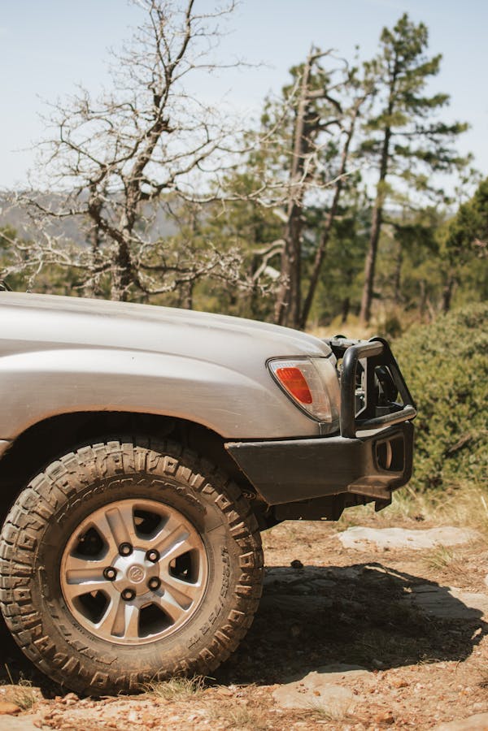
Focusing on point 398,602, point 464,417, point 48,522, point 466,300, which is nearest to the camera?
point 48,522

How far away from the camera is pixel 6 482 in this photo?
3168mm

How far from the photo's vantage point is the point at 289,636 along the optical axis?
3.62 meters

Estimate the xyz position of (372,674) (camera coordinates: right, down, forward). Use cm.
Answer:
(53, 126, 315)

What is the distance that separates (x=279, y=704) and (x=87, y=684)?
2.35 ft

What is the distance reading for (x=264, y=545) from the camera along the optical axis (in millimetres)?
5242

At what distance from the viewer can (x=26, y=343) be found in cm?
287

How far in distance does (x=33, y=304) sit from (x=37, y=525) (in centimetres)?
89

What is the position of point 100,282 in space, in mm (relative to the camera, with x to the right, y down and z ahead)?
(-1700, -987, 9125)

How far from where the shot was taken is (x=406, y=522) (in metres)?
5.92

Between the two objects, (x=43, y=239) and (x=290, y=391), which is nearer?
(x=290, y=391)

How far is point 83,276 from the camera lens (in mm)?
9375

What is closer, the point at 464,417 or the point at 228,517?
the point at 228,517

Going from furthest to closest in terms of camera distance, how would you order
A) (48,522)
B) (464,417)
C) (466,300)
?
1. (466,300)
2. (464,417)
3. (48,522)

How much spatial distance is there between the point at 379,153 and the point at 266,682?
32.7 meters

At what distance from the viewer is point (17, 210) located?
8.78 metres

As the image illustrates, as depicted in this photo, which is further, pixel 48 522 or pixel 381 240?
pixel 381 240

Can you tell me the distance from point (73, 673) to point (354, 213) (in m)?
36.3

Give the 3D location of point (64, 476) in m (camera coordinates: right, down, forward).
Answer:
(-0.66, 0.41, 2.84)

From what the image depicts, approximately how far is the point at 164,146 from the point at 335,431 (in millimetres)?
6086

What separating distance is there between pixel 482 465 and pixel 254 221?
2922cm

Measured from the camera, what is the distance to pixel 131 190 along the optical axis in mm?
8578

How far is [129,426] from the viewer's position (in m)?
3.23
